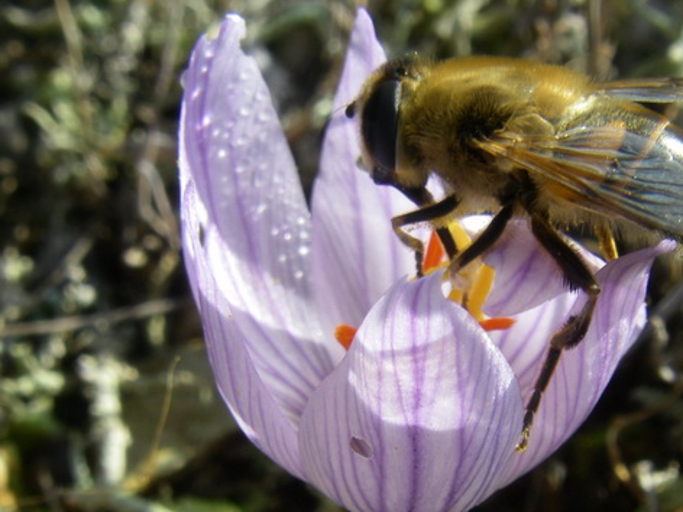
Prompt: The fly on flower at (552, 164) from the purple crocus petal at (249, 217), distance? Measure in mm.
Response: 16 millimetres

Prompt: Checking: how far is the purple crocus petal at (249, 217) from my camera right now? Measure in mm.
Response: 66 millimetres

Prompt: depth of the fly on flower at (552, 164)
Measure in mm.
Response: 55 millimetres

